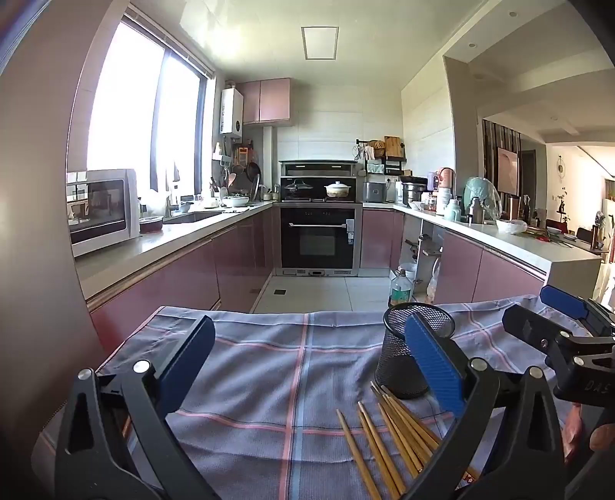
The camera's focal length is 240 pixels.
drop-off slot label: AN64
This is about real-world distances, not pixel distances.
Question: need distance point (x=314, y=152) to point (x=206, y=99)
No need to be exact.
Answer: 1.4 metres.

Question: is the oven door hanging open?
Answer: no, it's closed

Question: From the camera, how far is point (x=462, y=179)? No need to be exact.
Answer: 1.6 metres.

Question: Give an estimate of the distance between point (x=462, y=179) and the blue checked cloth at (x=268, y=369). No need to be exact.
Answer: 1.9 metres.

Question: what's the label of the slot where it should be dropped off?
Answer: the drop-off slot is labeled AN64.

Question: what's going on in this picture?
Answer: robot gripper arms reach over a plaid cloth with wooden chopsticks and a black mesh holder on it, with a kitchen with pinkish-purple cabinets behind.

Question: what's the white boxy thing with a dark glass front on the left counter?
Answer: a microwave

